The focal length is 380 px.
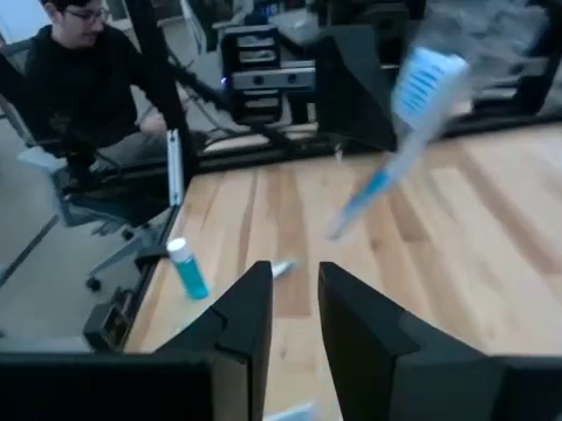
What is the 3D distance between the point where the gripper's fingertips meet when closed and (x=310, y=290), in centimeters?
39.1

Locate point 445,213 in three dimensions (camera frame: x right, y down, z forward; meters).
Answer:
(0.243, 0.005, 0.578)

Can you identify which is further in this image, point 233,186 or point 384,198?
point 233,186

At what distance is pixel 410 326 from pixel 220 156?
0.793 meters

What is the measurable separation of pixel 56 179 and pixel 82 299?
681 millimetres

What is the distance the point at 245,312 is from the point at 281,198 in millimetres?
612

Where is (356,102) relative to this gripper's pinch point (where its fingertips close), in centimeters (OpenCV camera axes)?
(3.2, -7.1, 7.6)

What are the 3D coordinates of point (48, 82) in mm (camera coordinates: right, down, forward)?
(-850, -469, 1339)

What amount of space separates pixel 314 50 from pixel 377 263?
1.191 ft

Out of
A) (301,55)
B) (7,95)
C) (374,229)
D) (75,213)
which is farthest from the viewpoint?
(75,213)

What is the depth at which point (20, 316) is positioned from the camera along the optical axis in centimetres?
180.5

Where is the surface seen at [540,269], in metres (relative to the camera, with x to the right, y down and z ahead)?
(0.304, 0.070, 0.463)

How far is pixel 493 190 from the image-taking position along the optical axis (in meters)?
0.606

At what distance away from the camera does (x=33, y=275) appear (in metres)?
2.073

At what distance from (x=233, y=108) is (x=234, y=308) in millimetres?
185

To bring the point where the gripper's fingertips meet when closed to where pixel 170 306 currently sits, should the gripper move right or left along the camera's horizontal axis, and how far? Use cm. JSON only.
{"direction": "left", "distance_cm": 15.2}

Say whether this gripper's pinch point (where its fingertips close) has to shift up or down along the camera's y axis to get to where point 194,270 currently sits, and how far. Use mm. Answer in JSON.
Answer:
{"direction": "down", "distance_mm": 58}

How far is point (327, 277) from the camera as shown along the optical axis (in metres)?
0.093

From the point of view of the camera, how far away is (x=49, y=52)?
1349 millimetres

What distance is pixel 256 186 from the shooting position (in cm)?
72.9

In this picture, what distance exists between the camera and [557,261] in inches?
18.49

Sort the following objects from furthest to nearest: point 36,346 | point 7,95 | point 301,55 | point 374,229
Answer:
point 36,346
point 7,95
point 374,229
point 301,55

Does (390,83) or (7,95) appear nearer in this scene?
(390,83)

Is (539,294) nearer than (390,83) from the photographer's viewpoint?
No

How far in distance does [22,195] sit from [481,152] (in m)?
3.367

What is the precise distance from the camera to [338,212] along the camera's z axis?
2.034 ft

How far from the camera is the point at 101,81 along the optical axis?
148.7 centimetres
